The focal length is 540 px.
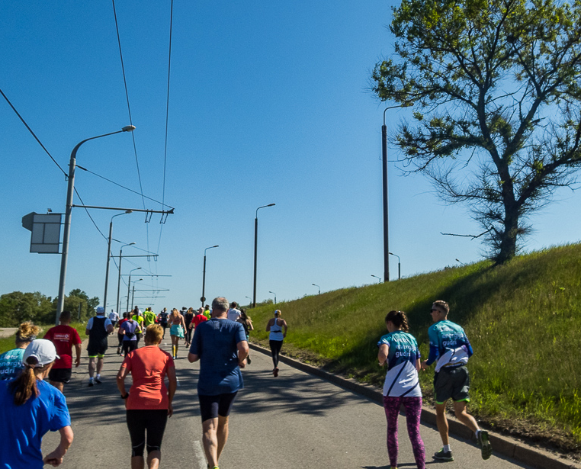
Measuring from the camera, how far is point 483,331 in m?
13.2

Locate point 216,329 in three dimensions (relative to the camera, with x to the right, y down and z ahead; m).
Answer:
(-0.79, 1.01, 5.93)

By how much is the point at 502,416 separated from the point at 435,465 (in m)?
2.15

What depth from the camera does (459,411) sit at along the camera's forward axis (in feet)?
21.6

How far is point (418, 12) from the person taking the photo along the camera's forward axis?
73.0 ft

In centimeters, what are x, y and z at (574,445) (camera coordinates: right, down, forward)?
(338, 251, 633)

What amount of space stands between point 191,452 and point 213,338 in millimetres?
2021

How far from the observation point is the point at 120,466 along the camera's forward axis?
6580 millimetres

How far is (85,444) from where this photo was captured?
775cm

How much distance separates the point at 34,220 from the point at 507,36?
1985 cm

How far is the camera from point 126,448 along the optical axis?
7419 mm

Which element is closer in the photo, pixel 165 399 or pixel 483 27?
pixel 165 399

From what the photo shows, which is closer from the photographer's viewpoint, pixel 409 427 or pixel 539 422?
pixel 409 427

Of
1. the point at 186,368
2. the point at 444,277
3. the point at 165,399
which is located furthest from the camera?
the point at 444,277

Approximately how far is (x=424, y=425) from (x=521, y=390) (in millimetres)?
1692

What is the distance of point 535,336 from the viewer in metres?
11.3

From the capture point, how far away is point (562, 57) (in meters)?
20.5

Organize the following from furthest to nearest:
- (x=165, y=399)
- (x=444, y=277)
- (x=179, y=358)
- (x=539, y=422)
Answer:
(x=444, y=277)
(x=179, y=358)
(x=539, y=422)
(x=165, y=399)

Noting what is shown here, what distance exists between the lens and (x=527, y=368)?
31.4 feet

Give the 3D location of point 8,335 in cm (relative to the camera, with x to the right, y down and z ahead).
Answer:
(-1770, 632, 3571)

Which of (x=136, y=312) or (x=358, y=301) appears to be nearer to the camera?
(x=136, y=312)

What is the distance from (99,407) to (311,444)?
496 centimetres

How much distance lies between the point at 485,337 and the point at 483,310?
7.63 feet
